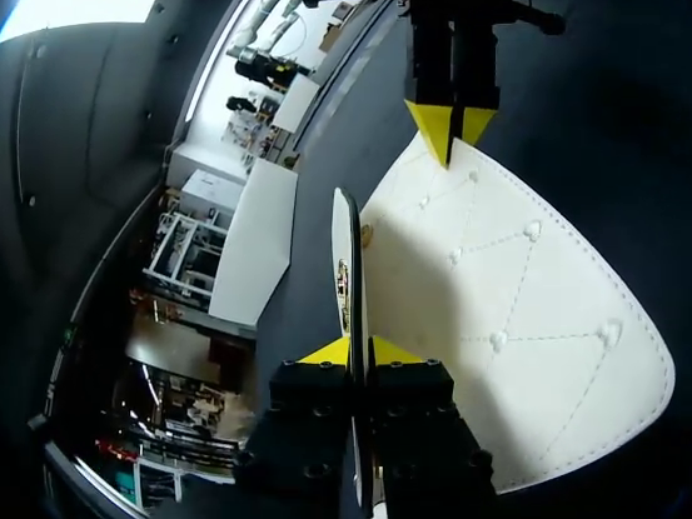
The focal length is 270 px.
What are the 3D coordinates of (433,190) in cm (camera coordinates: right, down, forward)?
(5.1, -4.0, 14.5)

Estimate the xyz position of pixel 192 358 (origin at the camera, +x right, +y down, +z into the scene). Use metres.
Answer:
(-2.474, 1.609, 3.524)

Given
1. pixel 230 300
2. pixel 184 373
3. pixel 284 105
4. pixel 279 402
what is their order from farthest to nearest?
pixel 184 373
pixel 284 105
pixel 230 300
pixel 279 402

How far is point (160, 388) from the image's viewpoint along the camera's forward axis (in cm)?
311.7

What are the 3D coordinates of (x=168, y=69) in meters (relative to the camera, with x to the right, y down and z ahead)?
(-3.422, -3.452, 3.128)

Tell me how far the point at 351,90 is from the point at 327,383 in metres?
0.743

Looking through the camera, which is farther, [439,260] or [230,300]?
[230,300]

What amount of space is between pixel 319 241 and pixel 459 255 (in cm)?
34.7

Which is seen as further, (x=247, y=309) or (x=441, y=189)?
(x=247, y=309)

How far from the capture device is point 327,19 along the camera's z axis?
11.252ft

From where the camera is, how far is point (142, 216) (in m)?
3.922

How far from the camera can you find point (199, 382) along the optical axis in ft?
11.584

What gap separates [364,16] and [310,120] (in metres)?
0.855

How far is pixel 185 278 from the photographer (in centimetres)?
315.6

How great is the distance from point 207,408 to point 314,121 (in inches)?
182.10

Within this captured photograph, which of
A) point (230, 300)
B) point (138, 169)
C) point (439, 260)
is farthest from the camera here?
point (138, 169)

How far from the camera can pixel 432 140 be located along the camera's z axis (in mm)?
128

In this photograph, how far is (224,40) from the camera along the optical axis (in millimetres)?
3457

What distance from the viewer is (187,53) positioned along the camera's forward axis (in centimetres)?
305.9

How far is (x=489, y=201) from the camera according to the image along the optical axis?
4.12 inches

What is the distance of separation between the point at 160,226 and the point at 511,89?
472.2 centimetres

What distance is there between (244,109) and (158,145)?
2171 millimetres

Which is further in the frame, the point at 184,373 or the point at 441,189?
the point at 184,373
